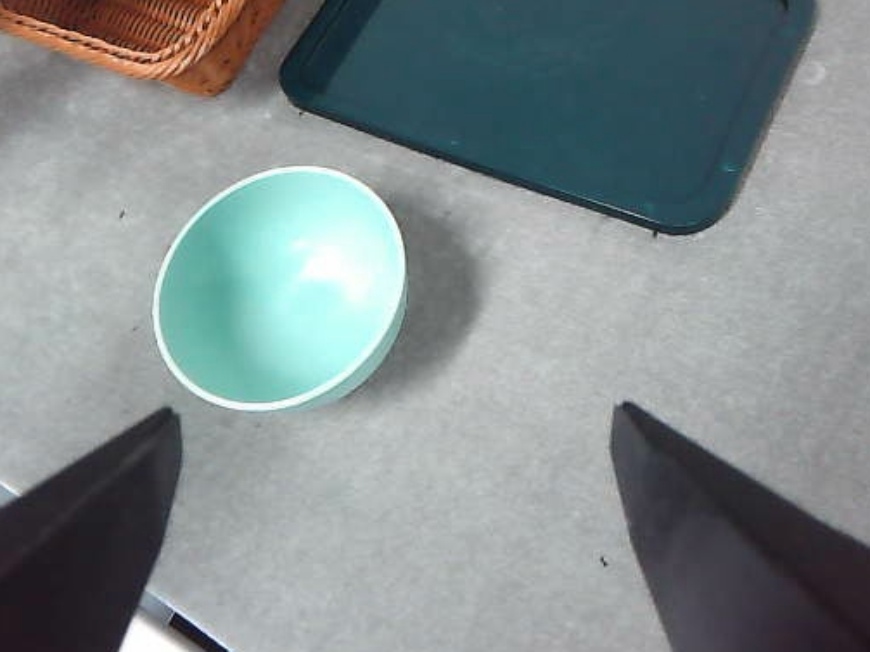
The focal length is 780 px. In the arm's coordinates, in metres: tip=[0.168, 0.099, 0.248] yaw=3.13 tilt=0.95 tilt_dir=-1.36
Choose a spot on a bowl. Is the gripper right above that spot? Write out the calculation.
Bowl: pixel (282, 287)
Where the gripper would land: (564, 607)
Error right in the picture ≈ -0.128 m
Error up in the picture ≈ 0.154 m
Picture right, in the arm's axes = (cos(yaw), sin(yaw)) = (cos(3.13), sin(3.13)) = (-1.000, 0.012)
Picture up, in the arm's axes = (-sin(yaw), cos(yaw)) = (-0.012, -1.000)
Move = error right × picture right + error up × picture up = -0.128 × (-1.000, 0.012) + 0.154 × (-0.012, -1.000) = (0.126, -0.156) m
Target = tip + move = (0.168, 0.099) + (0.126, -0.156) = (0.294, -0.057) m
Distance to move = √(0.126² + (-0.156)²) = 0.201 m
Lined up (within 0.02 m)? 0.201 ≥ 0.02, so no
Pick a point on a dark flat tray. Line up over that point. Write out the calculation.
Dark flat tray: pixel (547, 64)
Where the gripper would land: (564, 607)
Error right in the picture ≈ 0.021 m (as if seen from straight overhead; perspective puts the point's pixel left of the landing spot)
Error up in the picture ≈ 0.271 m
Picture right, in the arm's axes = (cos(yaw), sin(yaw)) = (cos(3.13), sin(3.13)) = (-1.000, 0.012)
Picture up, in the arm's axes = (-sin(yaw), cos(yaw)) = (-0.012, -1.000)
Move = error right × picture right + error up × picture up = 0.021 × (-1.000, 0.012) + 0.271 × (-0.012, -1.000) = (-0.024, -0.271) m
Target = tip + move = (0.168, 0.099) + (-0.024, -0.271) = (0.144, -0.172) m
Distance to move = √((-0.024)² + (-0.271)²) = 0.272 m
Lined up already (within 0.02 m)? 0.272 ≥ 0.02, so no
